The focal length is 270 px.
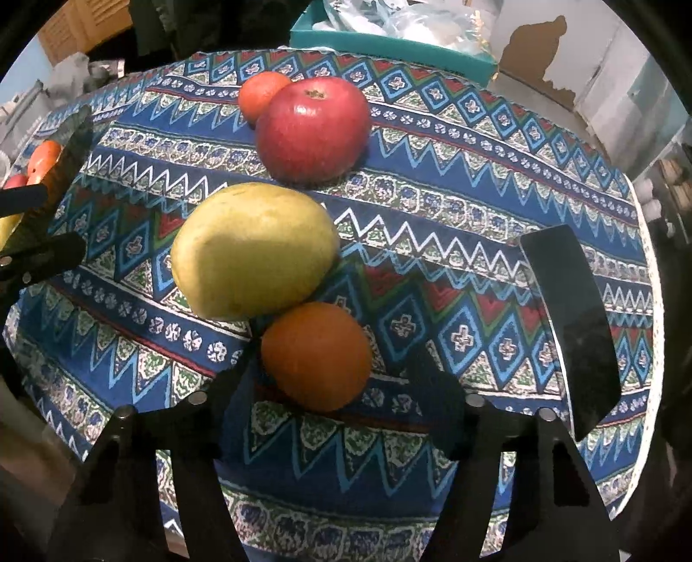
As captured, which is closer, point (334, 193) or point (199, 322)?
point (199, 322)

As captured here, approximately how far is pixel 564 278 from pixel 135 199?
1.058ft

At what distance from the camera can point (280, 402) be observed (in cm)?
12.0

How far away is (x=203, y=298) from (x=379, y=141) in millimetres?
166

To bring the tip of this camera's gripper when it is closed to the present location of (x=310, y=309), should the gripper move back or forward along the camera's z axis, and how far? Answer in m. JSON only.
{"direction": "back", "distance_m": 0.022}

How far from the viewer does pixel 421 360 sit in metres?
0.099

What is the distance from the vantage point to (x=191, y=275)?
0.296 ft

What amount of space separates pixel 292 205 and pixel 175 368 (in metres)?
0.108

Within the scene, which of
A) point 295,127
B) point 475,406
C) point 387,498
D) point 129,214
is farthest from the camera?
point 129,214

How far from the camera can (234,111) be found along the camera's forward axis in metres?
0.188

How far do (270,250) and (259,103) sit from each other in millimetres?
131

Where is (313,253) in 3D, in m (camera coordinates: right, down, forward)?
(-0.008, -0.010, 0.105)

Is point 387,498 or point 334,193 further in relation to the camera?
point 334,193

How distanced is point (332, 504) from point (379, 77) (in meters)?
0.308

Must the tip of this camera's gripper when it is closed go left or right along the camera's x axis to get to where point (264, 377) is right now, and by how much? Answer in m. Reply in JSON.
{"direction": "left", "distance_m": 0.036}

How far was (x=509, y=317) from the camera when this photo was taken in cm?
14.2

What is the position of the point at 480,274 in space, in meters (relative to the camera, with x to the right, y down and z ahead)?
(0.092, -0.003, 0.152)

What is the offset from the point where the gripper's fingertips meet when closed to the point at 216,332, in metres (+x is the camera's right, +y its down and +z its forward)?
(-0.066, -0.008, 0.005)

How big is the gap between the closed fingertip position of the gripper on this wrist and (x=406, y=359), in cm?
3.7

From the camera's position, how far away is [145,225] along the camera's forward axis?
15.1 cm

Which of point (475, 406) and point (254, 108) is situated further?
point (254, 108)

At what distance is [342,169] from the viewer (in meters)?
0.152

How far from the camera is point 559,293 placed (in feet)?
0.447

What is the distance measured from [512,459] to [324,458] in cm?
11.3

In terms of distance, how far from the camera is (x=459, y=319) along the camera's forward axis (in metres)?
0.142

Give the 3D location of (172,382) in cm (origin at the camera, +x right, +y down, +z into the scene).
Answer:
(-8.9, 5.6, 11.9)

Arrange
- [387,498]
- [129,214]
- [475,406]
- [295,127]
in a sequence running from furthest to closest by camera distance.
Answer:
[129,214] → [295,127] → [387,498] → [475,406]
